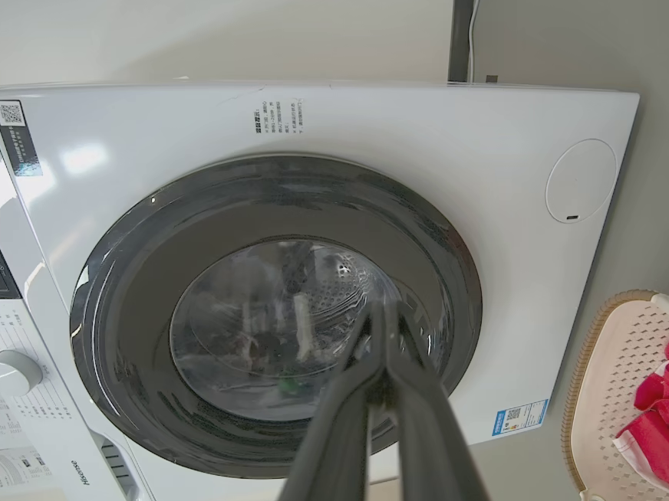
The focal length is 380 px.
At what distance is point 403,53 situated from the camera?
0.822 m

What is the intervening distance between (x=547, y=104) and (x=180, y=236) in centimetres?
42.4

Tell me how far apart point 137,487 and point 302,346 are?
0.350 metres

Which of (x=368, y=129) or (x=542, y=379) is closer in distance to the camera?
(x=368, y=129)

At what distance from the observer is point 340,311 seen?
51.2cm

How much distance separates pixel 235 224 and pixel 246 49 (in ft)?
1.784

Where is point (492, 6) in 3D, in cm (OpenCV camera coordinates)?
(34.3, -53.5, 81.1)

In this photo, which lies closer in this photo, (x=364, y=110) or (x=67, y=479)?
(x=364, y=110)

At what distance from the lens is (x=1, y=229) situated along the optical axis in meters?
0.402

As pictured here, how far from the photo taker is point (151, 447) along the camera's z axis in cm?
48.8

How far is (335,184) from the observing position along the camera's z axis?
39.3 centimetres

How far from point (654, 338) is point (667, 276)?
0.090m

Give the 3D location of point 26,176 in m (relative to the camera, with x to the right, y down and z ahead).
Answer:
(-0.290, -0.069, 0.387)

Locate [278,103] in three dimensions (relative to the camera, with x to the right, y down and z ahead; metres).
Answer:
(-0.055, -0.145, 0.392)

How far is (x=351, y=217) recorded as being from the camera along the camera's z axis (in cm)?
41.3

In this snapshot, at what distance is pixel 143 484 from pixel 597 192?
781 mm

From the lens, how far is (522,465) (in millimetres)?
780

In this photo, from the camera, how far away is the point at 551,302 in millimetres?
532

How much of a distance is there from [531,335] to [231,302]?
1.467ft

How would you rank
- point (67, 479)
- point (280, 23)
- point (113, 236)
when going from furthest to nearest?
point (280, 23) → point (67, 479) → point (113, 236)

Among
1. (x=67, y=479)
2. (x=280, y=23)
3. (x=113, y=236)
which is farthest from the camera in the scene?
(x=280, y=23)

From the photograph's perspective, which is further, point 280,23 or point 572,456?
point 280,23

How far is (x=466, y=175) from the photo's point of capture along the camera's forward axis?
436 mm
